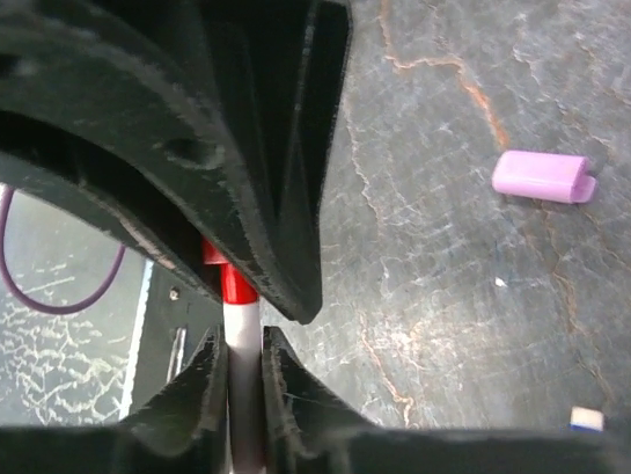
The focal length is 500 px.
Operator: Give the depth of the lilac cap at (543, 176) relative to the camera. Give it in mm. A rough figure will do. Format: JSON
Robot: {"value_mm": 248}
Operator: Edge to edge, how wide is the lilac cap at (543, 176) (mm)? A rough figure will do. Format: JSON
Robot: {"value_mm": 23}
